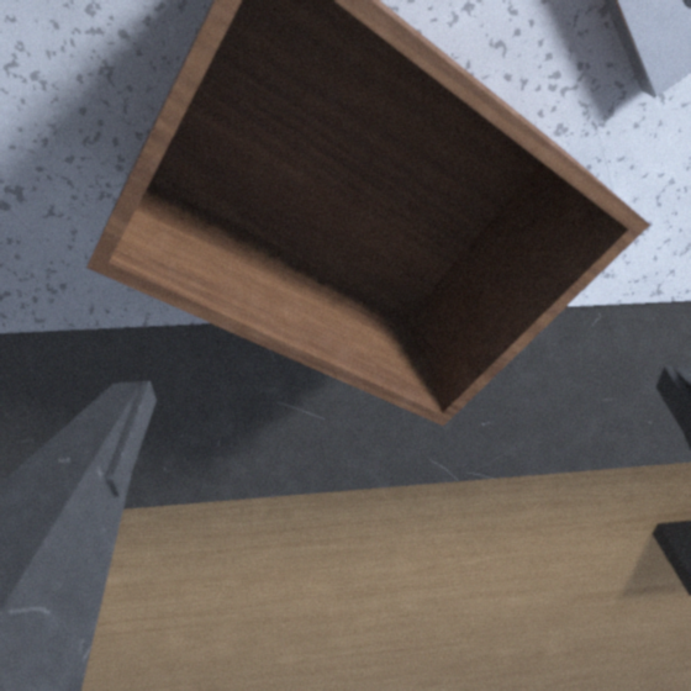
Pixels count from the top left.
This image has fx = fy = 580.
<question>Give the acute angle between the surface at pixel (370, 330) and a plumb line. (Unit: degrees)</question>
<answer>0</answer>
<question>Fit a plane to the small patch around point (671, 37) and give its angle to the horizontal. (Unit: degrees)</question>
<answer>0</answer>
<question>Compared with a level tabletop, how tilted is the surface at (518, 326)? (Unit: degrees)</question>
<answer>89</answer>
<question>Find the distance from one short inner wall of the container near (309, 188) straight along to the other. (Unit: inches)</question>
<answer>4.7</answer>
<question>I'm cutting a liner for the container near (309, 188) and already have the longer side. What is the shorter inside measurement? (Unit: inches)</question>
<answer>3.3</answer>
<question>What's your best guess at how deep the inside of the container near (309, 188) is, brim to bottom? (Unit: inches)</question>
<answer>2.4</answer>
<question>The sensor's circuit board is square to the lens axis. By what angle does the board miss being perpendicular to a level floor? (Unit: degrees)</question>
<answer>51</answer>
